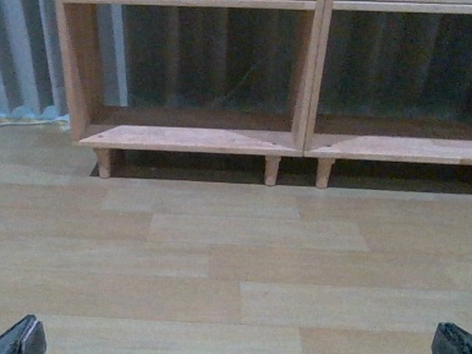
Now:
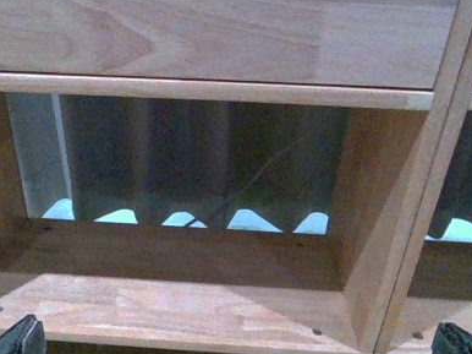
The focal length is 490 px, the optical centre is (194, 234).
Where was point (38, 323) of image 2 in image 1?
on the gripper
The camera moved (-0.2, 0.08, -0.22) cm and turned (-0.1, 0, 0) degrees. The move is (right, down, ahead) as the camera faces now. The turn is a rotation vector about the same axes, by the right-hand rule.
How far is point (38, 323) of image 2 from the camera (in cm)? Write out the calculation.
Same point in image 1: it moves with the camera, so can't triangulate
Estimated depth ≈ 9.6 cm
